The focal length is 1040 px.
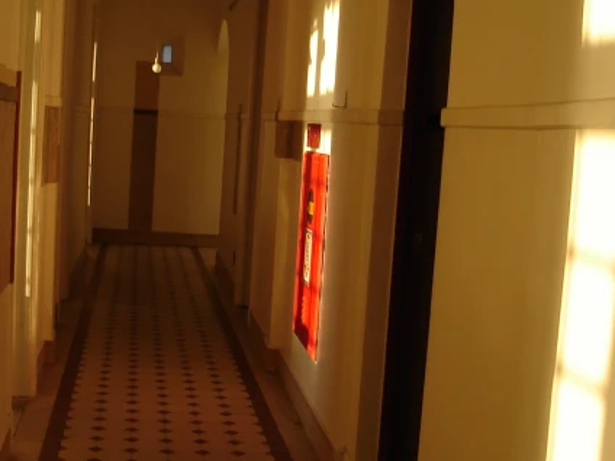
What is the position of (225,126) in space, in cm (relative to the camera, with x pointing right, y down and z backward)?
(-122, -155, -1555)

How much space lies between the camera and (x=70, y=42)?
370 inches

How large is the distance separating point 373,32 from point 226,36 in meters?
10.5

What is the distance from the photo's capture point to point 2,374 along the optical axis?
16.9ft

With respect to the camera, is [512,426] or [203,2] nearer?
[512,426]

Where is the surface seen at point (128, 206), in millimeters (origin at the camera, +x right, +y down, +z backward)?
(-2824, -377, -16354)

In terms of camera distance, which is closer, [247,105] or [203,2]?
[247,105]

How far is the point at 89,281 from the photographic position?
479 inches

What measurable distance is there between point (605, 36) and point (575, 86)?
206 mm

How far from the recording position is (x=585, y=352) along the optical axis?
9.31 ft

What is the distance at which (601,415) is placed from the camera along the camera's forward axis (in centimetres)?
272

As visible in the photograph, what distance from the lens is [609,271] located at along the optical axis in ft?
8.92

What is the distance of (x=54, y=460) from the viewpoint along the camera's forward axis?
19.2ft

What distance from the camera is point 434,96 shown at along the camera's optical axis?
5280 millimetres

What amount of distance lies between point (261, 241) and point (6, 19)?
4747 mm

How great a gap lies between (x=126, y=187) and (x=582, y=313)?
45.7 ft

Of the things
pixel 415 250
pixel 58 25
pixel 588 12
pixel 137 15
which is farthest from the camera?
pixel 137 15

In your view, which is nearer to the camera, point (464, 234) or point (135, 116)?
point (464, 234)

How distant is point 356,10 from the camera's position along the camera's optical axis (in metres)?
5.82

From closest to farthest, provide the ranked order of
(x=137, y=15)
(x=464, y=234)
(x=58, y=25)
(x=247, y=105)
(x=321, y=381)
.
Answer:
(x=464, y=234), (x=321, y=381), (x=58, y=25), (x=247, y=105), (x=137, y=15)

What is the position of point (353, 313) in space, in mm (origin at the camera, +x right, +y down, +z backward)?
(246, 450, -5612)

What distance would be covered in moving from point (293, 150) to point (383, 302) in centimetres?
250

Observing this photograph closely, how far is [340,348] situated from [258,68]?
536 cm
